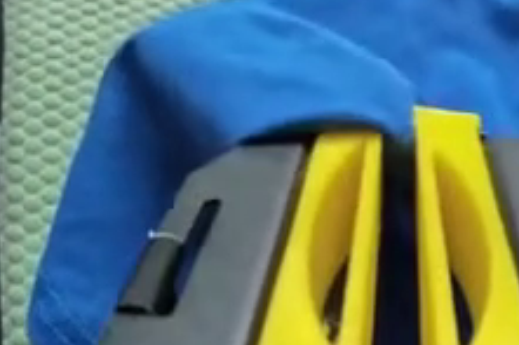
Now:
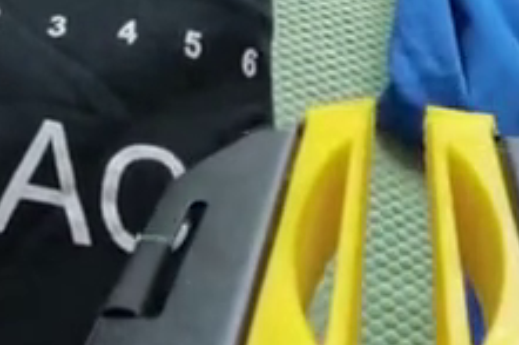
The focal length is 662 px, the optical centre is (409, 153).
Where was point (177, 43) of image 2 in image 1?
out of view
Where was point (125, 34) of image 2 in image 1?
out of view
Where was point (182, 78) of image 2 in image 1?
out of view
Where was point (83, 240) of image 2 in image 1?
out of view
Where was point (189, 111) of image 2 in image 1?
out of view
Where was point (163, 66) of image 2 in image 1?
out of view
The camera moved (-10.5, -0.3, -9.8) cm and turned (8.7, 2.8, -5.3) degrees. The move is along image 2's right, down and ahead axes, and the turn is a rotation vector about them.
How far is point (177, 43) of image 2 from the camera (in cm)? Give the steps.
Match in image 1: out of view, so can't triangulate
Depth by eye ≈ 29.1 cm
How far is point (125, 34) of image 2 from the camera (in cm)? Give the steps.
Match in image 1: out of view, so can't triangulate
Depth by eye ≈ 28.0 cm
